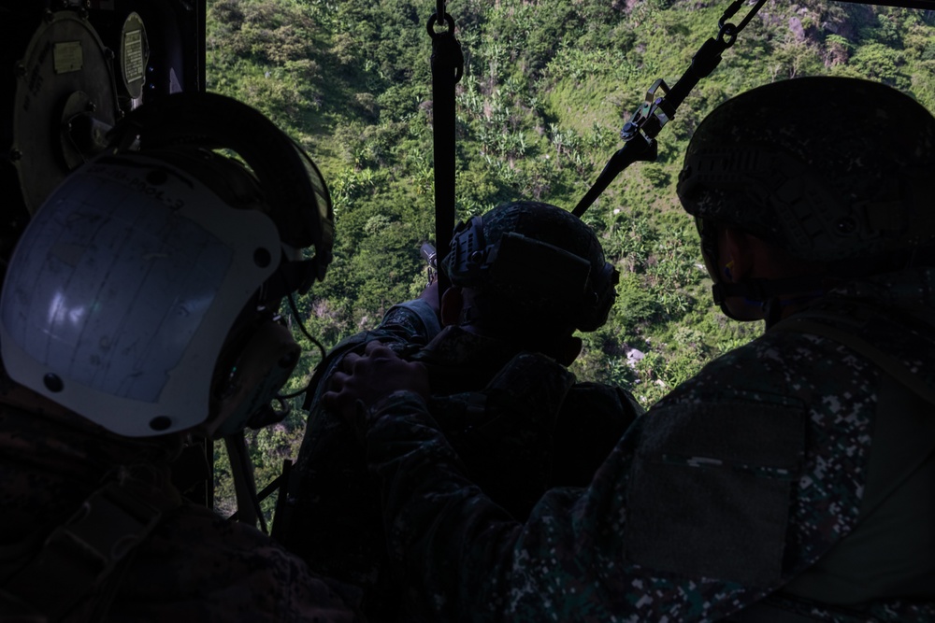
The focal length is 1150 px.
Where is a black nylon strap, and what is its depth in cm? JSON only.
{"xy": [445, 132], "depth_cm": 198.7}
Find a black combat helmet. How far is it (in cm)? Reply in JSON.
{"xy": [534, 264], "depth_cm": 163.8}
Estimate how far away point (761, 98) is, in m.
1.486
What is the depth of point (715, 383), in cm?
129.0
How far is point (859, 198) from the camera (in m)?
1.386
